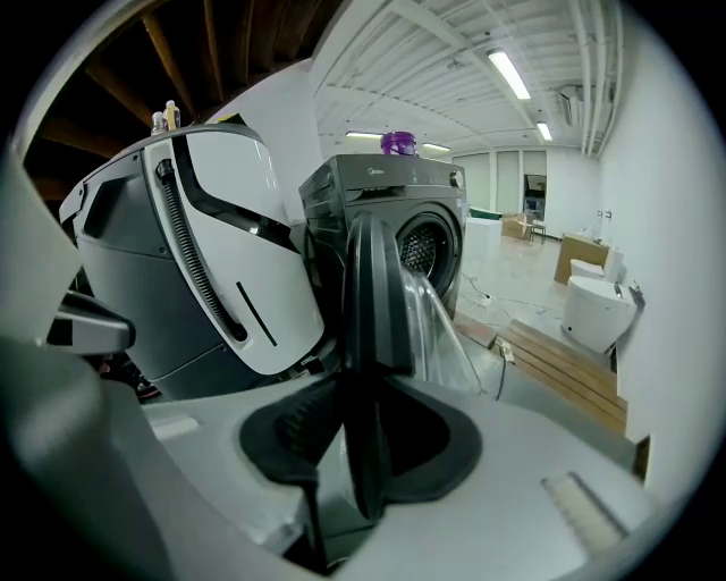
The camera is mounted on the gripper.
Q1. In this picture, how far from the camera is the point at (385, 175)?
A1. 415 millimetres.

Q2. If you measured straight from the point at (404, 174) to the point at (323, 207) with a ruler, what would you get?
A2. 272 millimetres.

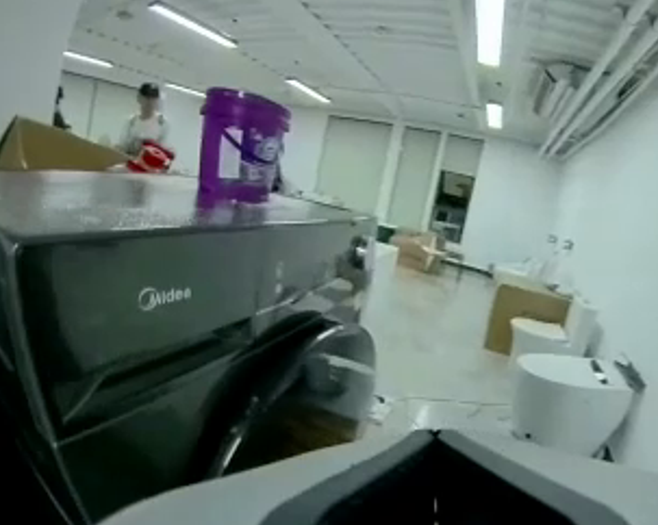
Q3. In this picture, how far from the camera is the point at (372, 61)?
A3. 3869 millimetres.

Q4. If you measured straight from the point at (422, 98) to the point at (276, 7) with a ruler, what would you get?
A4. 2455 millimetres.

